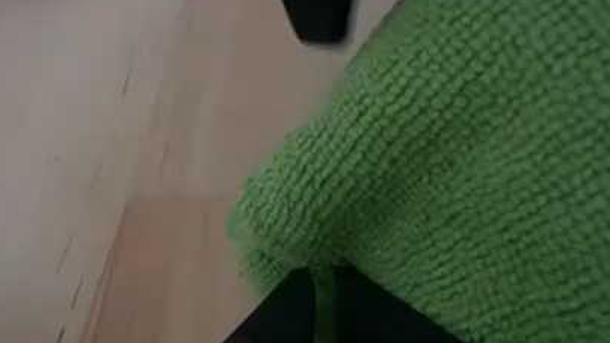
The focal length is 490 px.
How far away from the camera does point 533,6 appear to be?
8.8 cm

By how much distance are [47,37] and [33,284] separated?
0.108m

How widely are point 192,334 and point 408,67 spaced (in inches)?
3.19

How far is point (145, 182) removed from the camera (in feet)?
0.486

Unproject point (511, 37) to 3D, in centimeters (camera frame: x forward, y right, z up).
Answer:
(9.0, 3.6, 2.4)

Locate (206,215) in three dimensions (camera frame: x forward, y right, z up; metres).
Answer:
(0.138, -0.028, -0.013)

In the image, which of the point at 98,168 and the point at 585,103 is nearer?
the point at 585,103

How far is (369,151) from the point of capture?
99 millimetres

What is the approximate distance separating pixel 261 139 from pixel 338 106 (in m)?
0.051

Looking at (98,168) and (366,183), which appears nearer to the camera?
(366,183)

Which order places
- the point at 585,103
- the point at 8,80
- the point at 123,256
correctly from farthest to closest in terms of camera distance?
the point at 8,80
the point at 123,256
the point at 585,103

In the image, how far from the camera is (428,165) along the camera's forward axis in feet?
0.327

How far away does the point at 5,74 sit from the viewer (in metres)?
0.189

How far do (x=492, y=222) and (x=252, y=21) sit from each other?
0.116 m

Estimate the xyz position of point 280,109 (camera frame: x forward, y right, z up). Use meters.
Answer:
(0.153, -0.008, 0.019)

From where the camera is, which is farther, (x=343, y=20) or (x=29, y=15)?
(x=29, y=15)

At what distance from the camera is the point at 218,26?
0.589 ft

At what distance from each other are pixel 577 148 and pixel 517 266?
0.079 feet

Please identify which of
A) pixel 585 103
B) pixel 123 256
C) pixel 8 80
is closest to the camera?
pixel 585 103

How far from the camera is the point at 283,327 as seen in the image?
0.073 meters

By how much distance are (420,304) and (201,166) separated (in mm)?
77

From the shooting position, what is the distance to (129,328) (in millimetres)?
123

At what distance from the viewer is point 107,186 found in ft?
0.492
